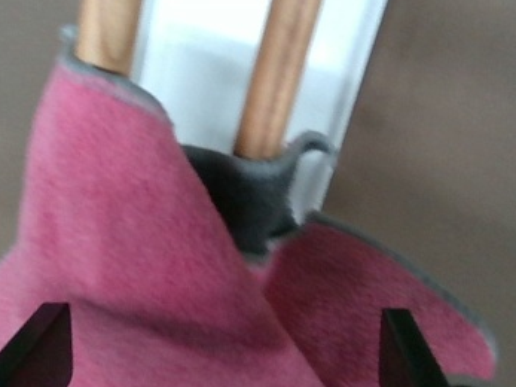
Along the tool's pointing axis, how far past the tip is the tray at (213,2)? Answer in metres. 0.11 metres
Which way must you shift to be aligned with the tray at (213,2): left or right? left
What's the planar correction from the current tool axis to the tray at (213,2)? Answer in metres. left: 0.01 metres and up: 0.11 metres
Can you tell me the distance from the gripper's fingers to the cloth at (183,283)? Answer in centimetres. 3 centimetres
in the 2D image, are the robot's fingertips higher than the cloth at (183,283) no
